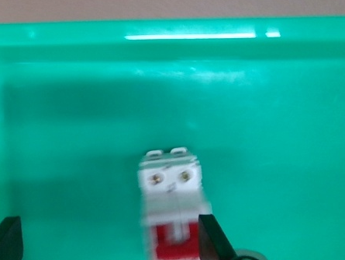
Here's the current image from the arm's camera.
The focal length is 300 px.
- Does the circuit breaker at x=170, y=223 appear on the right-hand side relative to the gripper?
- Yes.
